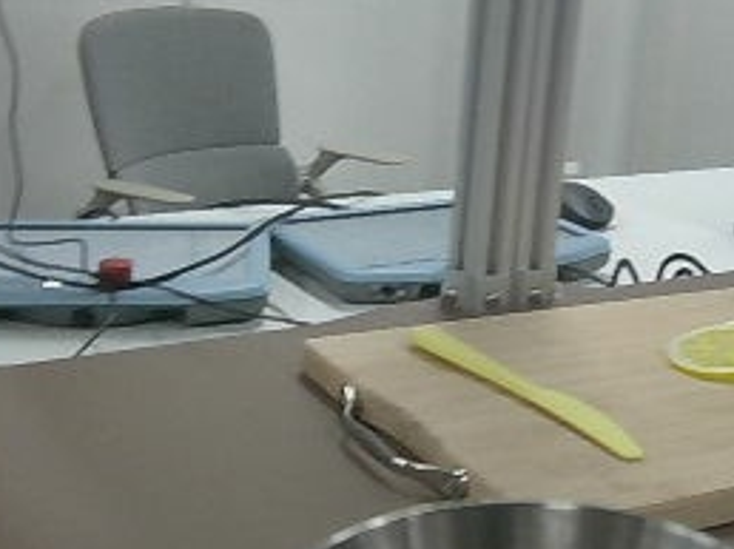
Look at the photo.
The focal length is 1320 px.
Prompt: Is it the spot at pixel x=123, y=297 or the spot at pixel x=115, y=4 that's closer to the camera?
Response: the spot at pixel x=123, y=297

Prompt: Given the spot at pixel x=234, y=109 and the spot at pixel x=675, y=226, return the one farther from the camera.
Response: the spot at pixel x=234, y=109

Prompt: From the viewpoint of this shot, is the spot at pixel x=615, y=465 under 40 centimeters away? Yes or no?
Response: no

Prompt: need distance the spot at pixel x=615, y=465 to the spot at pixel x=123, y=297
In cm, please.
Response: approximately 59.2 centimeters

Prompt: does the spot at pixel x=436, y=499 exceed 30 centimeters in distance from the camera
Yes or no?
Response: yes

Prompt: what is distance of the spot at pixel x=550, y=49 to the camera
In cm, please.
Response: approximately 77.2 centimeters

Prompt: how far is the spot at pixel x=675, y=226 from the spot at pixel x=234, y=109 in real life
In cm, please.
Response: approximately 112.4 centimeters

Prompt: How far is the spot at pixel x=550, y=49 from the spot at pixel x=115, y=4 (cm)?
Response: approximately 198.4 centimeters

